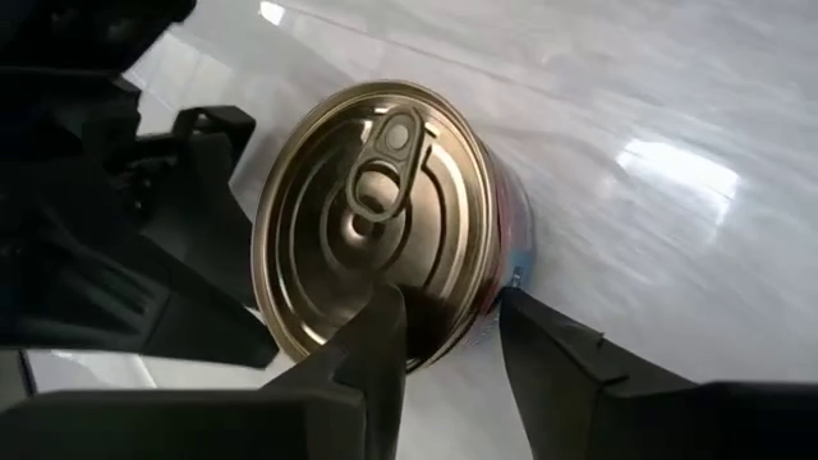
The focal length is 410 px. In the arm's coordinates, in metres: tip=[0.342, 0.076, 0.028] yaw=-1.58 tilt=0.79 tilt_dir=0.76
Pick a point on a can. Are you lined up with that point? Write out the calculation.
Can: at (377, 217)
Spot straight below the gripper: (455, 303)
Offset right in the image: about -0.015 m
Offset up in the image: about 0.023 m
Image right, in the arm's axes = (cos(yaw), sin(yaw)) = (cos(-1.58), sin(-1.58)) = (-0.009, -1.000)
Image up, in the arm's axes = (-sin(yaw), cos(yaw)) = (1.000, -0.009)
Move = offset right * image right + offset up * image up = -0.015 * (-0.009, -1.000) + 0.023 * (1.000, -0.009) = (0.023, 0.015) m
New position = tip + move = (0.342, 0.076) + (0.023, 0.015) = (0.365, 0.091) m
Length of the move = sqrt(0.023^2 + 0.015^2) = 0.027 m
Lined up (within 0.02 m)? 0.027 >= 0.02, so no
